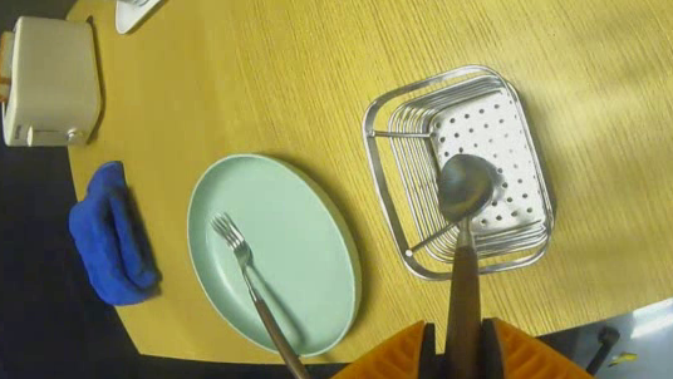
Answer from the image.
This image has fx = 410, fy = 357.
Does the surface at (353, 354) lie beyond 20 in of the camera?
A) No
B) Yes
A
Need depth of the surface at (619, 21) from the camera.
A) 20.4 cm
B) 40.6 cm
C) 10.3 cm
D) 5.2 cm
A
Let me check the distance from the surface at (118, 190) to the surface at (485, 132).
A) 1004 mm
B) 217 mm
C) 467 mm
C
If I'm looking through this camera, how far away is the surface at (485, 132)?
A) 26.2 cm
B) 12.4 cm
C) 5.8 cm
A
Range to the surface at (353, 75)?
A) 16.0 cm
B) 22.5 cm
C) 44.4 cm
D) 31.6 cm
D
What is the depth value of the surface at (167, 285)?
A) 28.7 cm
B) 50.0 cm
B
